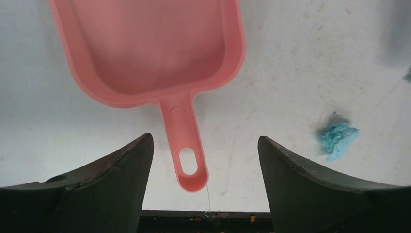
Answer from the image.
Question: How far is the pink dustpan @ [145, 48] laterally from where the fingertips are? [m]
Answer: left: 0.052m

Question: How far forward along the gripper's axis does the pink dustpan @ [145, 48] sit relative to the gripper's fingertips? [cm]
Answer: 8.3cm

